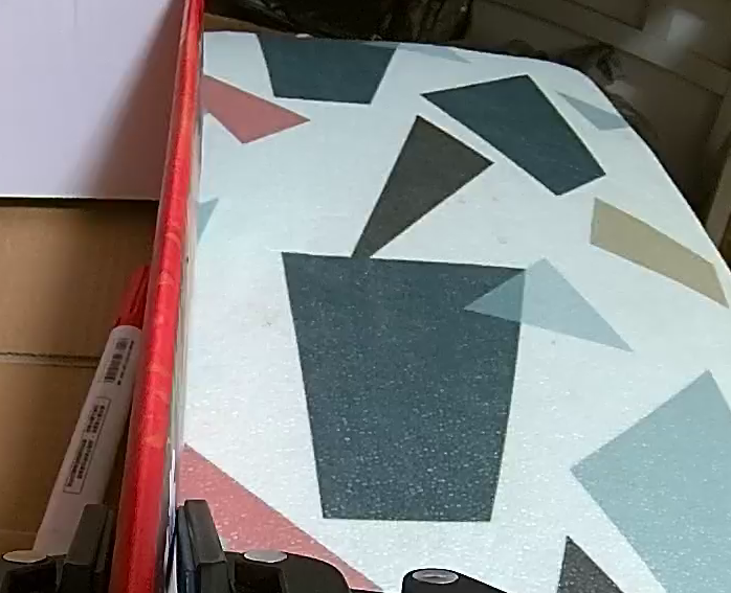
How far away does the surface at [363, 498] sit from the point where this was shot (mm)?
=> about 269 mm
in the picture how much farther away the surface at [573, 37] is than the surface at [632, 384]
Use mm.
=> about 896 mm
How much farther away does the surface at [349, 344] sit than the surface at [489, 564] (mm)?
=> about 69 mm
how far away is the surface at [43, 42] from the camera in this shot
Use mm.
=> about 299 mm
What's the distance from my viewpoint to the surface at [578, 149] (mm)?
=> about 514 mm
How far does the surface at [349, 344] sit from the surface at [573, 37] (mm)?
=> about 1081 mm
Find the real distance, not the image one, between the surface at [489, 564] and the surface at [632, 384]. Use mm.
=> about 126 mm
